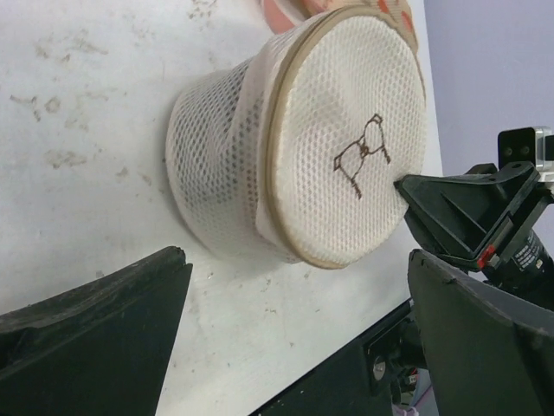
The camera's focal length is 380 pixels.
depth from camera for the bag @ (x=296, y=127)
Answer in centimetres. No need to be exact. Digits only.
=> 20
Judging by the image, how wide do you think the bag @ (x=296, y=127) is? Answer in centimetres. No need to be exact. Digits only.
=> 20
